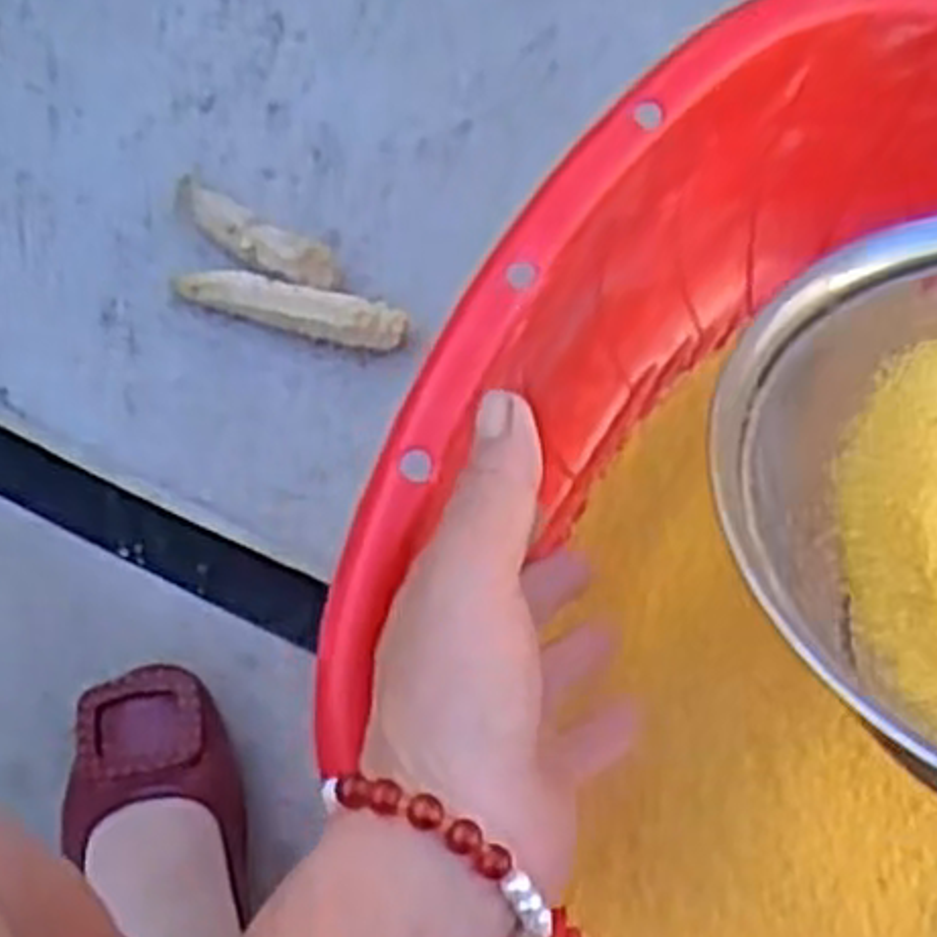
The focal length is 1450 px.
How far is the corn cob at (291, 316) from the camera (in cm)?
76.8
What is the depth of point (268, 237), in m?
0.763
